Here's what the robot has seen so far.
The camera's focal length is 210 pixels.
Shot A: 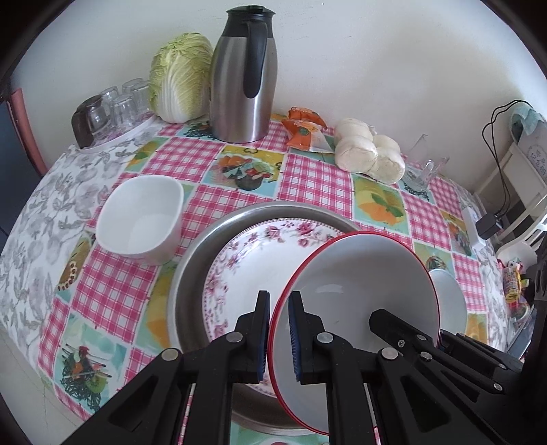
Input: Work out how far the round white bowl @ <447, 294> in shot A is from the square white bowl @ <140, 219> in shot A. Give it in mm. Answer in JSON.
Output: {"estimate_mm": 465}
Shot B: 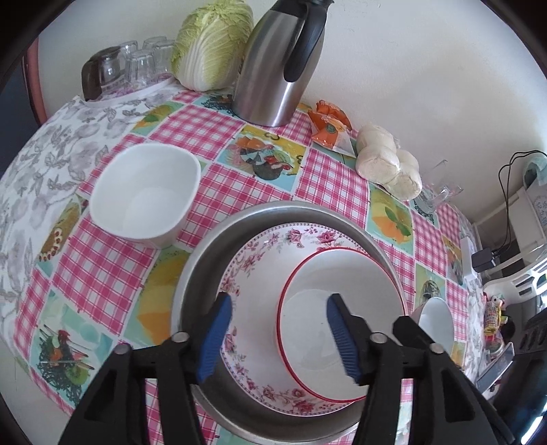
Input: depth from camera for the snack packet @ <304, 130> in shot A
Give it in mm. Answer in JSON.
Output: {"estimate_mm": 355}
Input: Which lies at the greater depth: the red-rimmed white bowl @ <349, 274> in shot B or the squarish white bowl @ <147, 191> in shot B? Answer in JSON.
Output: {"estimate": "squarish white bowl"}
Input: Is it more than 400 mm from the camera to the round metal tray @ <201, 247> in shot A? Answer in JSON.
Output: {"estimate": false}
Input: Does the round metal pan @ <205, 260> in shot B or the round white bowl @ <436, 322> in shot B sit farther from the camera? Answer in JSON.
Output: {"estimate": "round white bowl"}
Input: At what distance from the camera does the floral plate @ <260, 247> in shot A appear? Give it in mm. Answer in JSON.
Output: {"estimate_mm": 224}
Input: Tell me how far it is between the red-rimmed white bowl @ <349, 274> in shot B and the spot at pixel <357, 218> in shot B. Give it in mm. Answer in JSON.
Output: {"estimate_mm": 169}
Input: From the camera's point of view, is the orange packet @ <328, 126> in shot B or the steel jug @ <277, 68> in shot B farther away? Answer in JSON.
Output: {"estimate": "orange packet"}
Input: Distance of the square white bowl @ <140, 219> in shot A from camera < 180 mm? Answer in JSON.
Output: {"estimate": false}
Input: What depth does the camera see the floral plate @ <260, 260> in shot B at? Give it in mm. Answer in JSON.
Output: {"estimate_mm": 194}
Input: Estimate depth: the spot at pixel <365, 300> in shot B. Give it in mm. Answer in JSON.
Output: {"estimate_mm": 171}
